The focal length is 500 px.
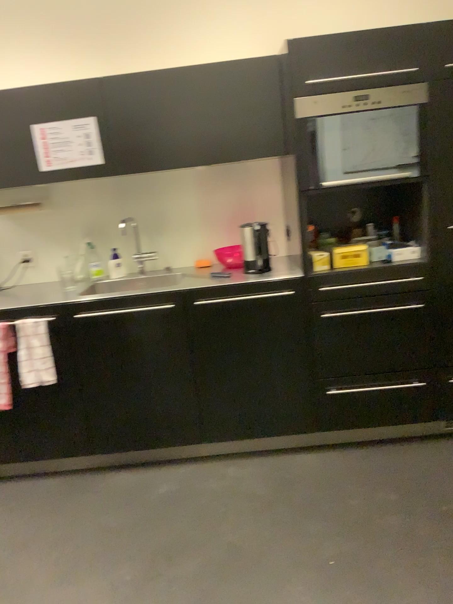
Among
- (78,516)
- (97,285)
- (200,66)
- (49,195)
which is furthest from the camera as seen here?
(49,195)

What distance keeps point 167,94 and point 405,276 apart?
54.4 inches

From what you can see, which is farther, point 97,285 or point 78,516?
point 97,285

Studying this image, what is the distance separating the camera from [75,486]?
241 cm

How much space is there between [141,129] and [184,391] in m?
1.26

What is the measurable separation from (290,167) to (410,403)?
50.4 inches

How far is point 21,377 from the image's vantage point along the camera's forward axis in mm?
2348

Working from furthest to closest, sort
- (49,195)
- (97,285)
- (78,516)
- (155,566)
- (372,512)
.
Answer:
(49,195), (97,285), (78,516), (372,512), (155,566)

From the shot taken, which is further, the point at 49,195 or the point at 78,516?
the point at 49,195

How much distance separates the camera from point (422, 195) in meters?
2.23

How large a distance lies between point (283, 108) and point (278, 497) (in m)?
1.66

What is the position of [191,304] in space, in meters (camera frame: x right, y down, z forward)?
(-0.16, 0.04, 2.31)

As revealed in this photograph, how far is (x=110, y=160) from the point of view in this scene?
7.97 ft

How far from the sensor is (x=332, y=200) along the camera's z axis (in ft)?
8.89

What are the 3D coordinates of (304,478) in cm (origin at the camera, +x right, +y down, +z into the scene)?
(36, 83, 229)

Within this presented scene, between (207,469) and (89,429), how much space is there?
0.61m

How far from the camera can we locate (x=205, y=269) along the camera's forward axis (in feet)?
9.28

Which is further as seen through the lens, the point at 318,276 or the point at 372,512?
the point at 318,276

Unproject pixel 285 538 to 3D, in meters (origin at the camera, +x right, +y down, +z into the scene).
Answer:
(0.23, 0.93, 1.92)

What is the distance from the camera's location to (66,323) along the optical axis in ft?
7.64

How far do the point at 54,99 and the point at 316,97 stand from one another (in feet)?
3.93

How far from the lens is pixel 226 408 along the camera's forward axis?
7.99ft

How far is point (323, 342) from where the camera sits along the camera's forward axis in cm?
236
